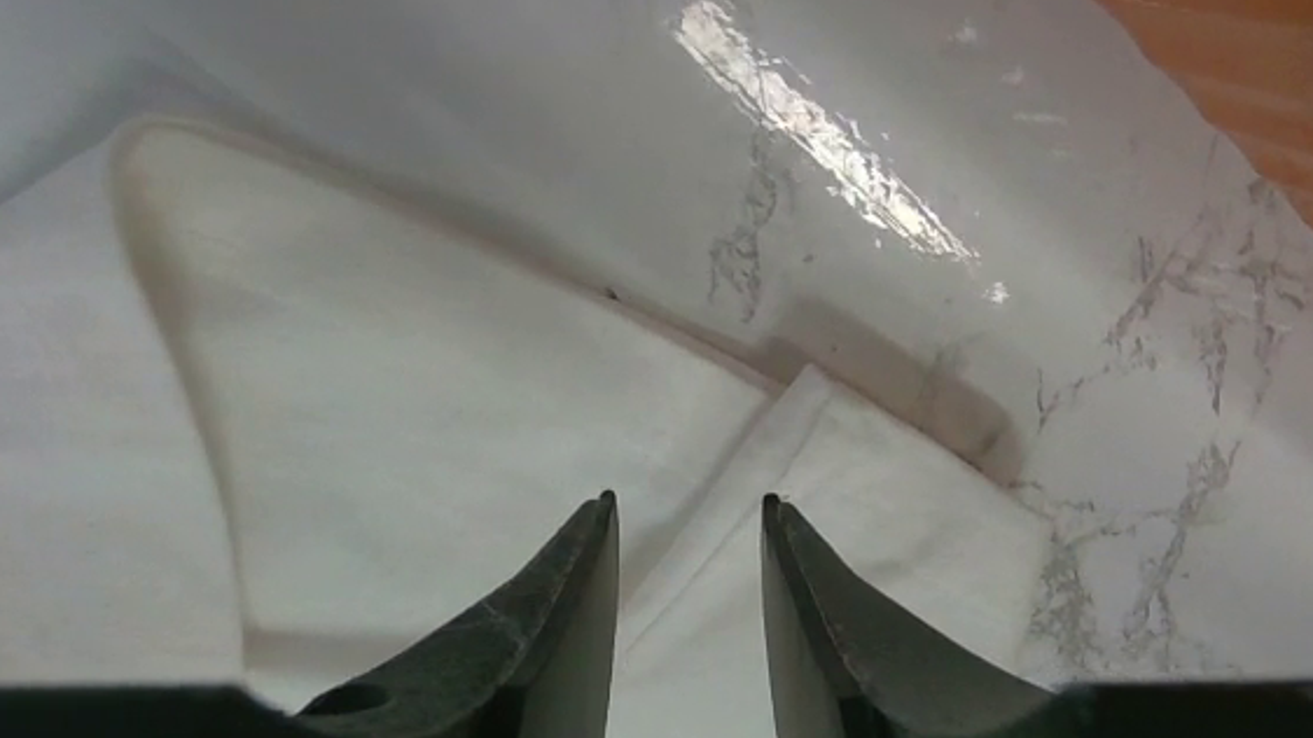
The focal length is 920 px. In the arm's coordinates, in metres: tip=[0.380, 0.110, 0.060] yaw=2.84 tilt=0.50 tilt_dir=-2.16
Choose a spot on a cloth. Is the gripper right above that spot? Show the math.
Cloth: at (377, 440)
Spot straight below the gripper: (654, 411)
Offset right in the picture: about -0.056 m
Offset up in the picture: about -0.002 m
Picture right, in the arm's axes = (cos(yaw), sin(yaw)) = (cos(2.84), sin(2.84)) = (-0.955, 0.297)
Picture up, in the arm's axes = (-sin(yaw), cos(yaw)) = (-0.297, -0.955)
Move = offset right * picture right + offset up * picture up = -0.056 * (-0.955, 0.297) + (-0.002) * (-0.297, -0.955) = (0.054, -0.015) m
New position = tip + move = (0.380, 0.110) + (0.054, -0.015) = (0.434, 0.095) m
Length of the move = sqrt(0.054^2 + (-0.015)^2) = 0.056 m
Lined up (within 0.02 m)? 0.056 >= 0.02, so no
